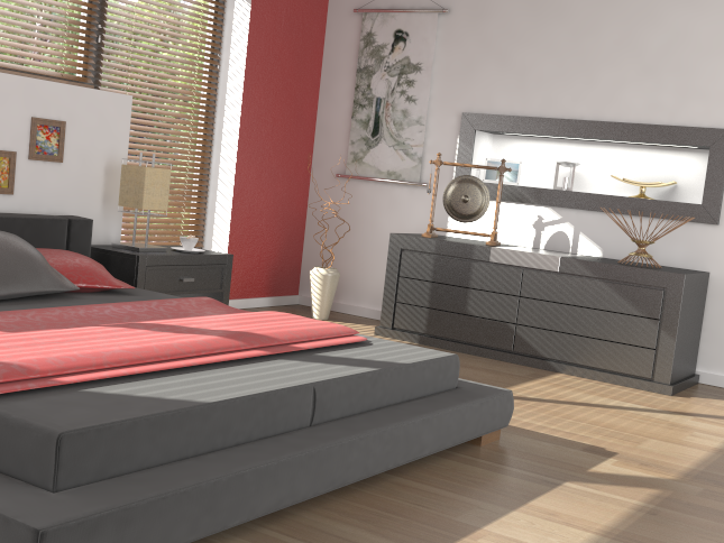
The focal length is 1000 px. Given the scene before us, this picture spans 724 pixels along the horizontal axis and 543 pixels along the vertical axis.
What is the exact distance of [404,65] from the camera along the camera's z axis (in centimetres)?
635

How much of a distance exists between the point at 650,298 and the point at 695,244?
63 cm

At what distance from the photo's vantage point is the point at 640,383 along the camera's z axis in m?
5.01

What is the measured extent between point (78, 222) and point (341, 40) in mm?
2590

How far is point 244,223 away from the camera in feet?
20.5

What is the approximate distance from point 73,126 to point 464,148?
2.40m

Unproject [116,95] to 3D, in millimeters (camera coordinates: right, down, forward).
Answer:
(-1256, -897, 5080)

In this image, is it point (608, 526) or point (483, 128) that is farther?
point (483, 128)

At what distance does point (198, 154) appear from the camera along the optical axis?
6.06m

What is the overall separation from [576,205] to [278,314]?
2603 millimetres

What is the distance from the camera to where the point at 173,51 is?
228 inches

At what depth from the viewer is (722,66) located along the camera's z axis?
533 centimetres

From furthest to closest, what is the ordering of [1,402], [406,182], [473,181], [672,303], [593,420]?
1. [406,182]
2. [473,181]
3. [672,303]
4. [593,420]
5. [1,402]

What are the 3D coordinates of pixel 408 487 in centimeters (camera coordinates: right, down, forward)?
(14, 65, 297)

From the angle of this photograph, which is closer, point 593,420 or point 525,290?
point 593,420

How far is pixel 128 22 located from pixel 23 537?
13.4 feet

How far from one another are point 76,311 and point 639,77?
355 cm

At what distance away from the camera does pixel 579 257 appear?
5.39m

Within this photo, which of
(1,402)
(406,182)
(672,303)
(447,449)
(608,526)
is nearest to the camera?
(1,402)

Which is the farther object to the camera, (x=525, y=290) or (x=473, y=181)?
(x=473, y=181)

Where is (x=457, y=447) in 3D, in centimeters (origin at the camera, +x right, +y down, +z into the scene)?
(34, 62, 351)

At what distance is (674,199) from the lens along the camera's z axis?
5729mm

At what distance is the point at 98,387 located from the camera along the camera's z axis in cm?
249
